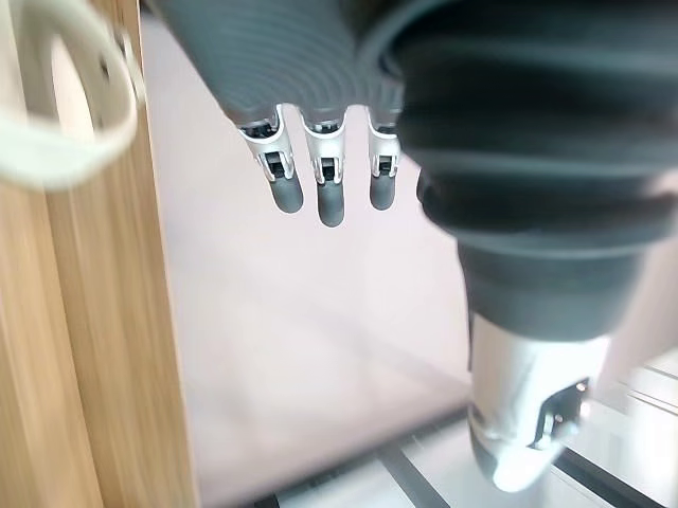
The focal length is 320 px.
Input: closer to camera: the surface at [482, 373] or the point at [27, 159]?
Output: surface at [482, 373]
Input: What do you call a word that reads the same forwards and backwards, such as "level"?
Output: A palindrome
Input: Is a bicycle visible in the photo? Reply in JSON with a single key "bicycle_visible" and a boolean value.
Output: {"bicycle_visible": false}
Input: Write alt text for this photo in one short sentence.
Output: A dark robotic hand with silver-jointed fingers hangs in front of a pale surface beside a wooden edge.
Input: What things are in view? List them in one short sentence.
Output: In view are a robotic hand with dark fingertips, a wooden surface, a blurry cream-coloured object with an opening, and a pale pinkish panel.
